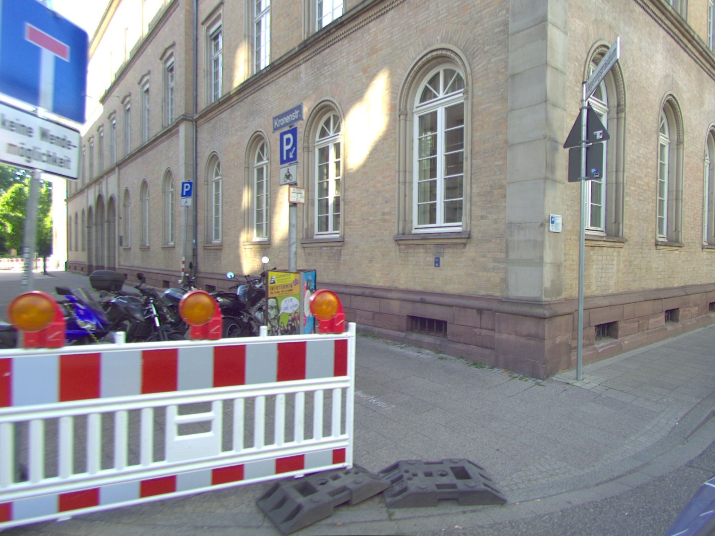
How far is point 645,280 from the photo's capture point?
7.76 metres

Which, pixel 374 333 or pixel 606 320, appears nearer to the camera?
pixel 606 320

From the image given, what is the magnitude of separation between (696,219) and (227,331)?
1006 centimetres

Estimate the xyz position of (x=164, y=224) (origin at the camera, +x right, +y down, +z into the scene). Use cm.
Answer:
(-738, -163, 1706)

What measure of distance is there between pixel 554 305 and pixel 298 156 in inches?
146

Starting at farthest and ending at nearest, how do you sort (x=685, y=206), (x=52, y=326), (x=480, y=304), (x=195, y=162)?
1. (x=195, y=162)
2. (x=685, y=206)
3. (x=480, y=304)
4. (x=52, y=326)

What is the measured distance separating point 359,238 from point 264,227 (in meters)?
4.24

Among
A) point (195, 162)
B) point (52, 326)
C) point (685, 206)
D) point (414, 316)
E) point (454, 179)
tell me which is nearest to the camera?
point (52, 326)

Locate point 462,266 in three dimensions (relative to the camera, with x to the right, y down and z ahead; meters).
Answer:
(1.57, -0.02, 6.60)

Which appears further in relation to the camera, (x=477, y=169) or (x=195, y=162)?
(x=195, y=162)

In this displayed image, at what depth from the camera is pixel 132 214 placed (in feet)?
67.6

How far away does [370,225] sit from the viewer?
819 cm

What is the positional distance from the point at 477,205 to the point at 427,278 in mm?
1404

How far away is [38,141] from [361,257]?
6178 millimetres

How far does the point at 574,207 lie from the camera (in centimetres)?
608

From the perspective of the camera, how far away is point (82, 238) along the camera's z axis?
105 feet

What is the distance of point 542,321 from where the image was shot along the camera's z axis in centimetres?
545

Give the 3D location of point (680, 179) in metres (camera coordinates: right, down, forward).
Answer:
(6.69, -1.76, 9.07)

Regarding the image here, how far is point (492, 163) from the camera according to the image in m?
6.17

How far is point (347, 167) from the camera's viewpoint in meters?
8.67

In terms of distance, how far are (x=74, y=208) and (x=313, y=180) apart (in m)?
32.3

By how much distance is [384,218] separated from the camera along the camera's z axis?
7.86 meters
